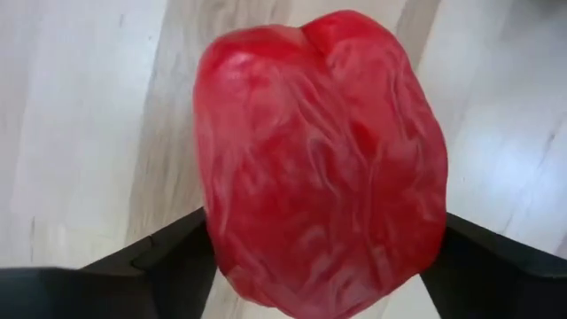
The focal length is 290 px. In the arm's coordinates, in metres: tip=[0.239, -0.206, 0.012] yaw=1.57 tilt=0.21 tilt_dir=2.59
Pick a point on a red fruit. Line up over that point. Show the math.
Red fruit: pixel (319, 159)
Going straight down, the gripper lands at: (312, 212)
Error right in the image: about -0.007 m, after correcting for the viewing angle (in raw pixels, the point is right of the landing spot)
Error up in the image: about 0.027 m
Image right, in the arm's axes = (cos(yaw), sin(yaw)) = (cos(1.57), sin(1.57)) = (0.001, 1.000)
Image up, in the arm's axes = (-sin(yaw), cos(yaw)) = (-1.000, 0.001)
Move = error right * image right + error up * image up = -0.007 * (0.001, 1.000) + 0.027 * (-1.000, 0.001) = (-0.027, -0.007) m
Target = tip + move = (0.239, -0.206) + (-0.027, -0.007) = (0.212, -0.213) m
Length of the move = sqrt((-0.027)^2 + (-0.007)^2) = 0.028 m
Lined up already (within 0.02 m)? 0.028 >= 0.02, so no
